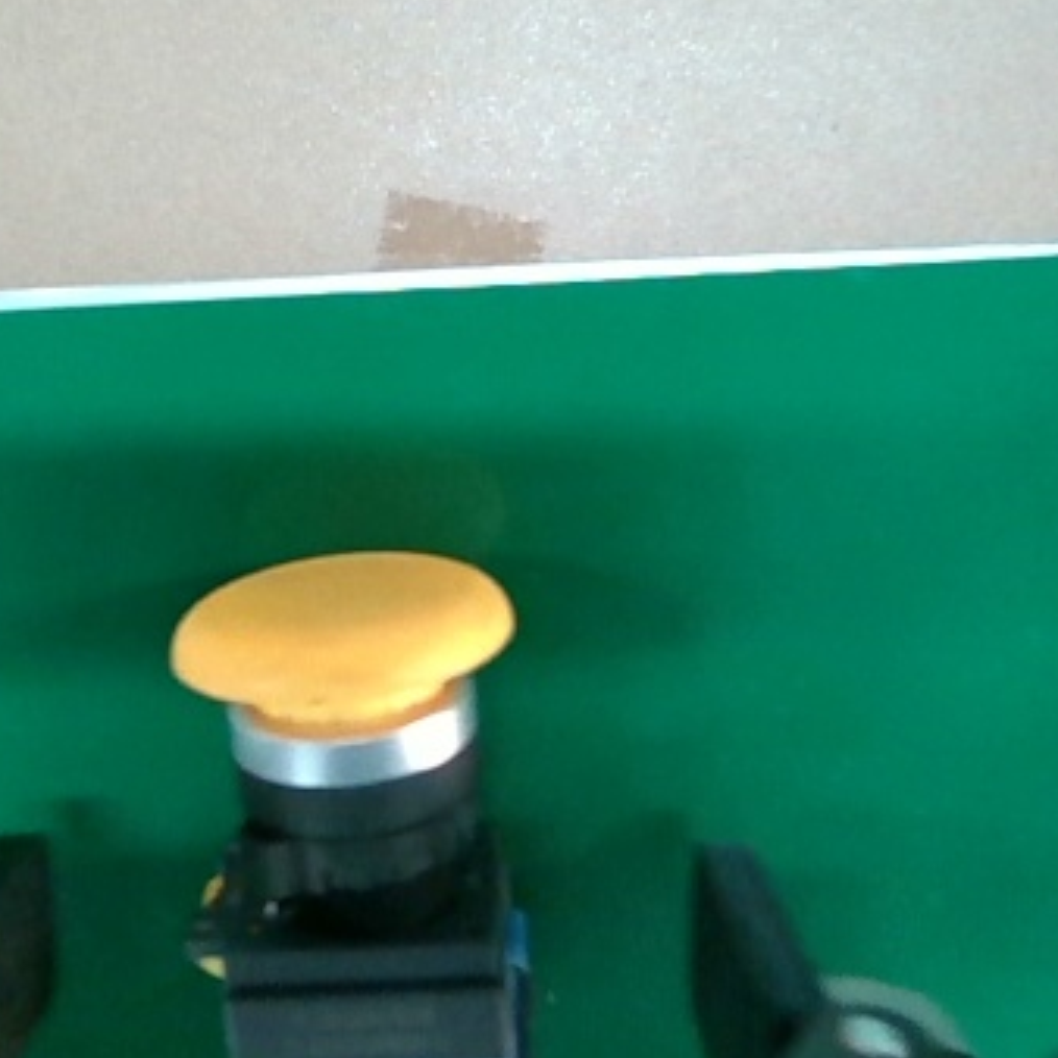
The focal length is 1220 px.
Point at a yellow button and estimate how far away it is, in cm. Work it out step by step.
Location: (339, 643)
Edge pixels: (172, 660), (512, 629)
Size in the image = sqrt((512 - 172)^2 + (660 - 629)^2) = 341 px
True size: about 4.0 cm
Depth = focal length * true size / size in the image = 1220 * 4.0 / 341 = 14.3 cm
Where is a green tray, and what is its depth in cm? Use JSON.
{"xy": [978, 586], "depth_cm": 15.2}
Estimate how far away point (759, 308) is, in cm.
14.9
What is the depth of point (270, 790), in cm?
13.7
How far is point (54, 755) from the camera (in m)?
0.158
